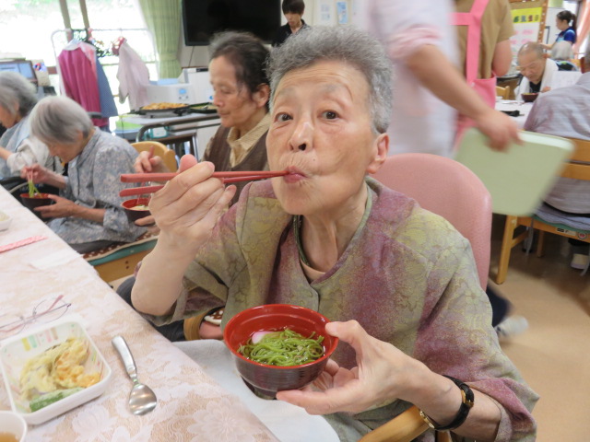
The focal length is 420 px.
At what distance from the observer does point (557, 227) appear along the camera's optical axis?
284cm

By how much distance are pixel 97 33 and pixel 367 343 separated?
730 cm

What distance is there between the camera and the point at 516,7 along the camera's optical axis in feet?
25.7

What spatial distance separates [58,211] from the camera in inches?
92.4

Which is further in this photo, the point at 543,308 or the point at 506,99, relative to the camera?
the point at 506,99

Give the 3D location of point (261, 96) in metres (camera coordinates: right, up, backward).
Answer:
(-0.18, 0.66, -2.21)

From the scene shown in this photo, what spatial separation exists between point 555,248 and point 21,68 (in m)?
6.01

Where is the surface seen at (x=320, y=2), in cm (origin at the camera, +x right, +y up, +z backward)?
(44, 379, -727)

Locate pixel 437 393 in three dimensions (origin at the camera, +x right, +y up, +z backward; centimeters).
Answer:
(28, -34, -83)

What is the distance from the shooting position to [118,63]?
20.3 ft

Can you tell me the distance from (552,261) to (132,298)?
11.4 feet

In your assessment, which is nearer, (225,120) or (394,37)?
(394,37)

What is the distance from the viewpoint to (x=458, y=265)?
3.21 ft

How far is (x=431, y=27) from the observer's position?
146 cm

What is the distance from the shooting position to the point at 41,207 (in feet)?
7.43

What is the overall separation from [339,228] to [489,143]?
0.72m

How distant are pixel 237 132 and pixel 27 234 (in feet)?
3.67

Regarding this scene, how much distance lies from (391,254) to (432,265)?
10 centimetres

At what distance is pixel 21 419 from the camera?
2.31ft

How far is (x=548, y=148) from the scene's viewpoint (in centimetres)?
141

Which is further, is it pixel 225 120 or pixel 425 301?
pixel 225 120

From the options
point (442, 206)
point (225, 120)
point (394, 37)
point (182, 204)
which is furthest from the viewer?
point (225, 120)

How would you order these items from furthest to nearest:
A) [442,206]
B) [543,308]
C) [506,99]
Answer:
1. [506,99]
2. [543,308]
3. [442,206]
